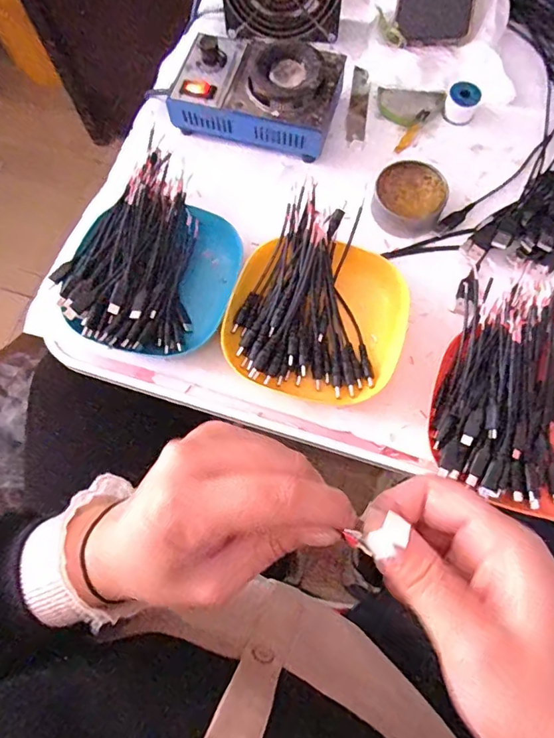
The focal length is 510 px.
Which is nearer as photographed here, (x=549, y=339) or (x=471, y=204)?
(x=549, y=339)

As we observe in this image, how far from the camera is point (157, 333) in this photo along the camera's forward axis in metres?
0.414

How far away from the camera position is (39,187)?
44.84 inches

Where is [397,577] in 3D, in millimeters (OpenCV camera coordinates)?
(48, 83, 205)

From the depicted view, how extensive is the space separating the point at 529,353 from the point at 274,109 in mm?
305

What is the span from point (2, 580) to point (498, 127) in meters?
0.548

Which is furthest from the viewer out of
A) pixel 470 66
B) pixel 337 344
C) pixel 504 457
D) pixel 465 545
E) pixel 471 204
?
pixel 470 66

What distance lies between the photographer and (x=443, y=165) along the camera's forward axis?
488 mm

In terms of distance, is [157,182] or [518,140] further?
[518,140]

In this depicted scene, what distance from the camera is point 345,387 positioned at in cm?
40.6

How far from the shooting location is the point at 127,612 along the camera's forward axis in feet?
0.876

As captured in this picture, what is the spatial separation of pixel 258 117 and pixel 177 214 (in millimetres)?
118

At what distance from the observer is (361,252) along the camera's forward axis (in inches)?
16.74

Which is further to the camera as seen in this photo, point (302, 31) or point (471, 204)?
point (302, 31)

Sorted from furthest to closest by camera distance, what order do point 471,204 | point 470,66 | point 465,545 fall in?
point 470,66
point 471,204
point 465,545

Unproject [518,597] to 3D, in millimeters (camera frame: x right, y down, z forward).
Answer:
(88, 84, 188)

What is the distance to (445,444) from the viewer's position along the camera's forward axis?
36.7 centimetres

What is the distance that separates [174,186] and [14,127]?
93.5cm

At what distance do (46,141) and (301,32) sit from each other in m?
0.820

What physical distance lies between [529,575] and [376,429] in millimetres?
215

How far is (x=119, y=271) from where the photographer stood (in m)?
0.417

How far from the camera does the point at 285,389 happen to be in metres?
0.407

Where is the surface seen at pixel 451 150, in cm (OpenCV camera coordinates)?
(16.8, -21.0, 49.4)
